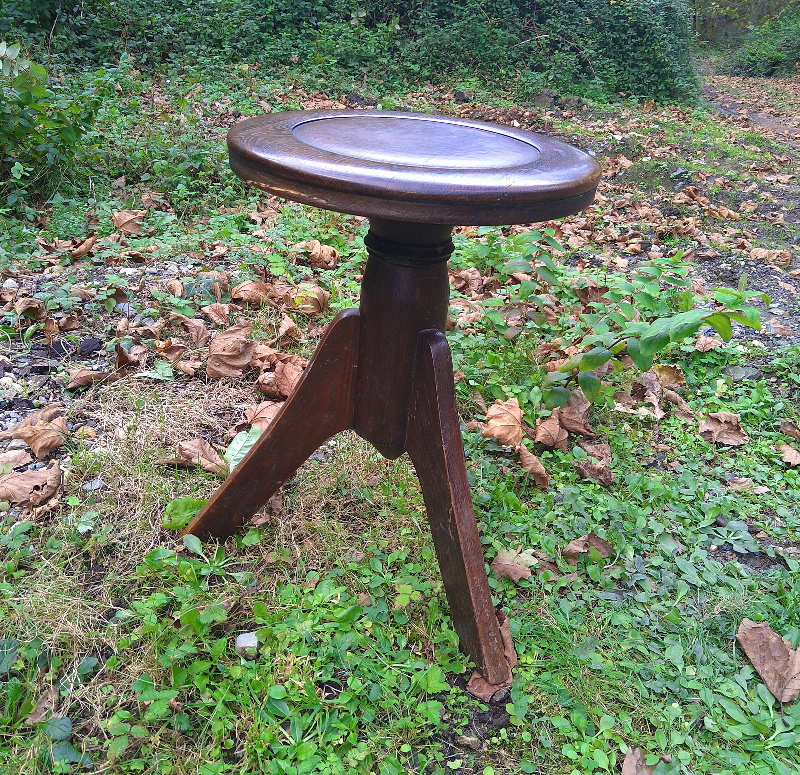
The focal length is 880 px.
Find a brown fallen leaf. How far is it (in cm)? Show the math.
Pixel: (510, 659)
Edges: (483, 700), (507, 617)
Span in pixels = √((507 − 483)² + (700 − 617)²) = 86 px
True span ≈ 8.1 cm
Distance = focal length × true span ÷ span in pixels = 880 × 8.1 ÷ 86 = 82.9 cm
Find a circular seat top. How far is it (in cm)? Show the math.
Pixel: (414, 168)
Edges: (228, 149), (596, 184)
Span in pixels = √((596 − 228)² + (184 − 149)²) = 370 px
True span ≈ 30.1 cm
Distance = focal length × true span ÷ span in pixels = 880 × 30.1 ÷ 370 = 71.6 cm
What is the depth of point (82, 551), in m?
0.90
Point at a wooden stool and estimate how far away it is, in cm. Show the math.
Pixel: (397, 310)
Edges: (406, 114), (485, 678)
Span in pixels = √((485 − 406)² + (678 − 114)²) = 570 px
True span ≈ 53.3 cm
Distance = focal length × true span ÷ span in pixels = 880 × 53.3 ÷ 570 = 82.3 cm
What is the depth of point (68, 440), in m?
1.04
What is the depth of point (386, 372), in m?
0.86
